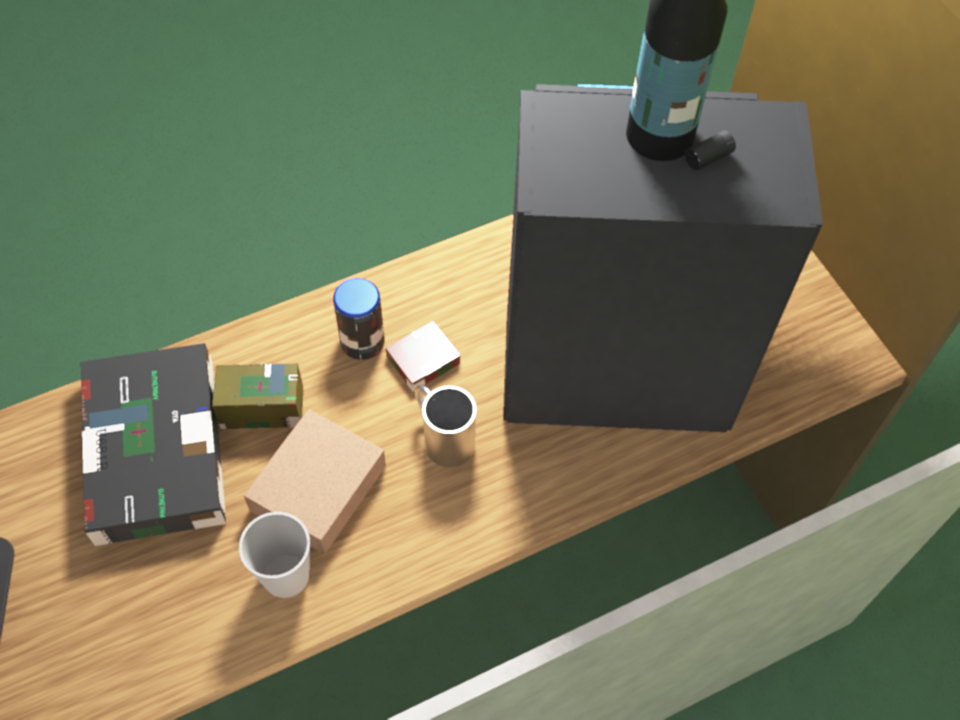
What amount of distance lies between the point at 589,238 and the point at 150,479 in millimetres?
683

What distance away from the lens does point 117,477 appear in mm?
1537

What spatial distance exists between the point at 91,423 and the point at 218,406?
174mm

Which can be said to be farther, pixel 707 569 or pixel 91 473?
pixel 91 473

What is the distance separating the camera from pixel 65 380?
8.084ft

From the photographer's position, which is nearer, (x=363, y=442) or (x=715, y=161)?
(x=715, y=161)

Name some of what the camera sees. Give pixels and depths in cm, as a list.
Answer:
- mug (448, 416): 162.4 cm
- cup (277, 553): 152.9 cm

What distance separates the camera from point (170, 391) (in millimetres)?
1603

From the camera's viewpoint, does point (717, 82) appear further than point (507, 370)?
Yes

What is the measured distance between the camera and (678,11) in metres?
1.103

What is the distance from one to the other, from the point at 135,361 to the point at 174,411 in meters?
0.102

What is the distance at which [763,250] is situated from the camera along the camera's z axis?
127.0 cm

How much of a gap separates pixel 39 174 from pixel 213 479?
1.512m

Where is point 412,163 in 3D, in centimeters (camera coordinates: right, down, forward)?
(-16.1, -47.0, 277.9)

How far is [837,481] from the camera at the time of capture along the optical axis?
2.014 metres

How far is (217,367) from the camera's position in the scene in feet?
5.267

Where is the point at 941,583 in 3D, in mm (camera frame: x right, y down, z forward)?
(900, 436, 2266)

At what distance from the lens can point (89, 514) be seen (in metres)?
1.510
